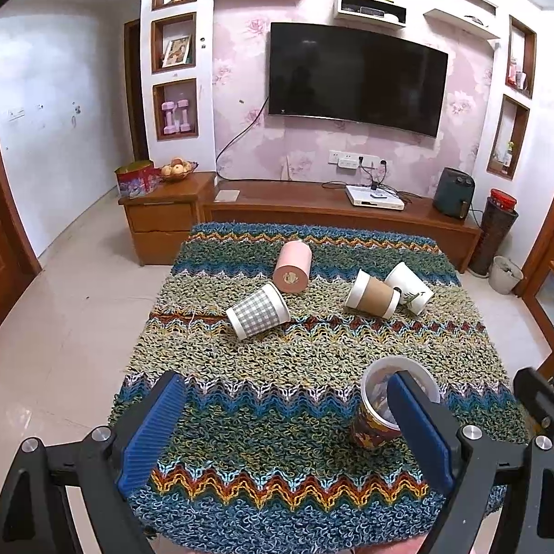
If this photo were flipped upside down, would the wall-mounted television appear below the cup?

yes

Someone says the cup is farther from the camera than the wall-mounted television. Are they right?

no

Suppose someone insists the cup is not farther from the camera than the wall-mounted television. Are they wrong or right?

right

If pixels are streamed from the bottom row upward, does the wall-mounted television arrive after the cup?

yes

